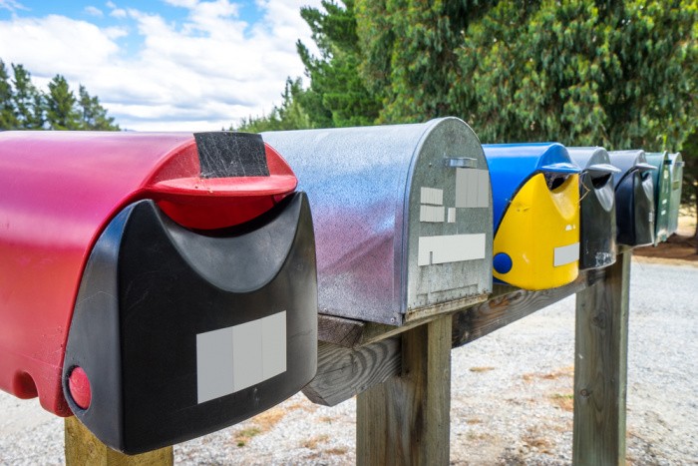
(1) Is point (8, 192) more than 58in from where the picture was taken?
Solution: nope
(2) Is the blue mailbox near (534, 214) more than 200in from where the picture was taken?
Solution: nope
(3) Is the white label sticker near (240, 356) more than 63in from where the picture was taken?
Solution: nope
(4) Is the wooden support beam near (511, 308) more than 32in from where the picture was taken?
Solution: yep
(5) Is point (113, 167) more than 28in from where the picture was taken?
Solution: yep
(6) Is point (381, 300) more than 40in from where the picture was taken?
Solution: yep
